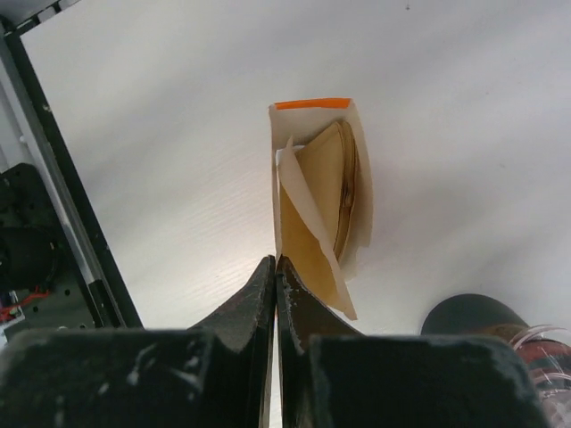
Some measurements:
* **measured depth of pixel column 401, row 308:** 32.3 cm
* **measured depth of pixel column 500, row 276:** 31.4 cm
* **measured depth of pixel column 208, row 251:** 35.0 cm
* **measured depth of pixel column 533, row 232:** 31.2 cm
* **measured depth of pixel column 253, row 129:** 34.9 cm
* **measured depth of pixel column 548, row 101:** 31.6 cm
